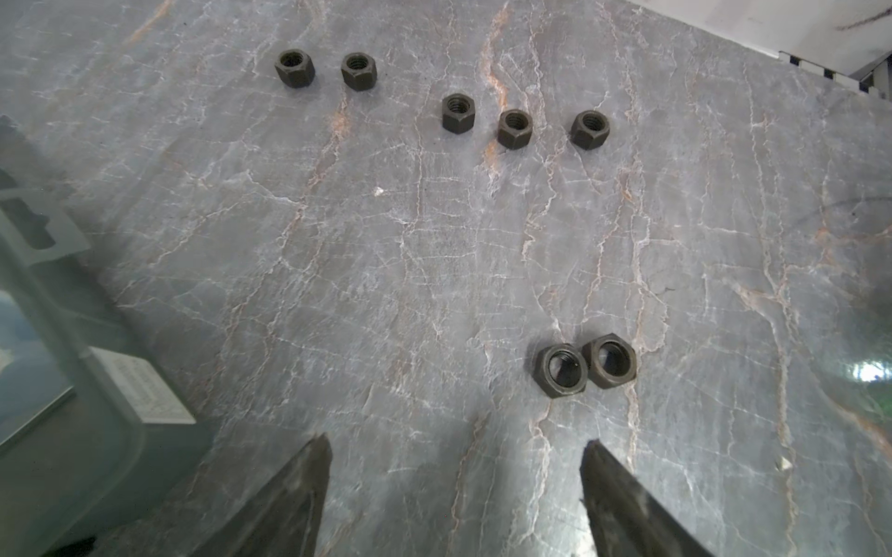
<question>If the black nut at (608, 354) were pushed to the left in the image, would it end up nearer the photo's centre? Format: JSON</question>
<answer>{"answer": "yes"}</answer>
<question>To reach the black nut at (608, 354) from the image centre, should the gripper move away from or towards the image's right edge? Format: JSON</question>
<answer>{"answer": "towards"}</answer>
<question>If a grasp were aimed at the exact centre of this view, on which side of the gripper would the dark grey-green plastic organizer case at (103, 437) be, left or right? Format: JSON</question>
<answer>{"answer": "left"}</answer>
